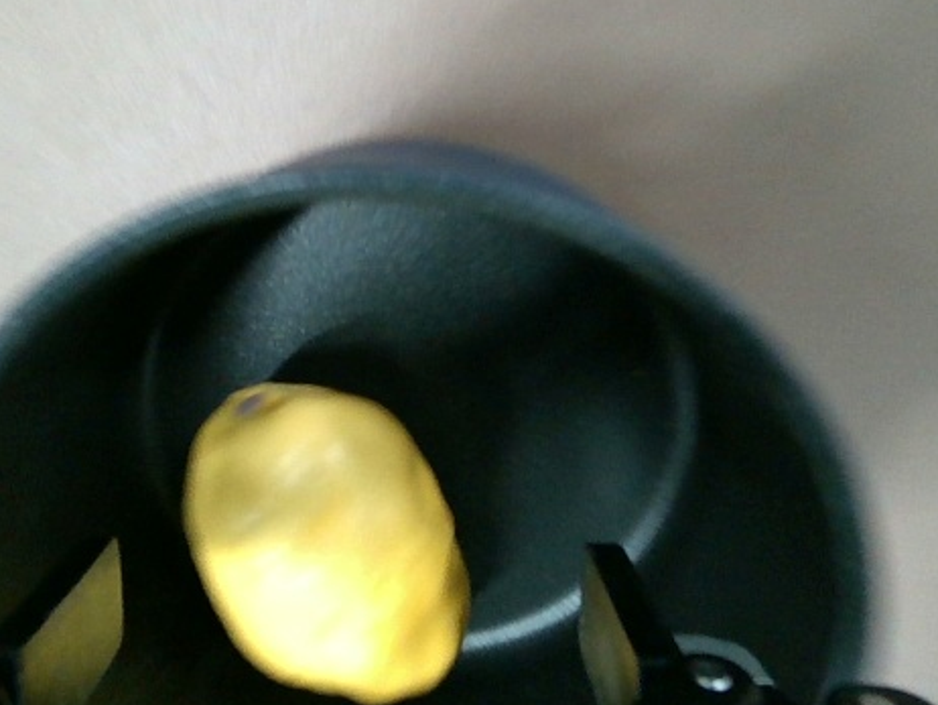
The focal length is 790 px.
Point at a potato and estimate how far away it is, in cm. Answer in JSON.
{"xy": [327, 539], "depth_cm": 17.1}
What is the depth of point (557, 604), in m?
0.22
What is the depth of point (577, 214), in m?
0.14
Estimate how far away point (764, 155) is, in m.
0.20
